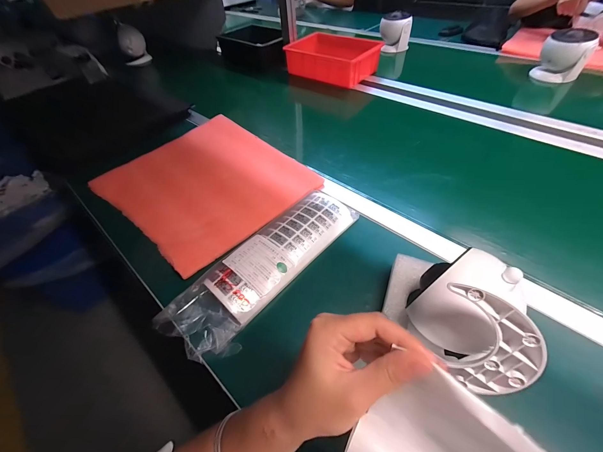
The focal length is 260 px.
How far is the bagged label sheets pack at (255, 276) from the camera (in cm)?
41.6
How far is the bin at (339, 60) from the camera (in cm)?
89.8
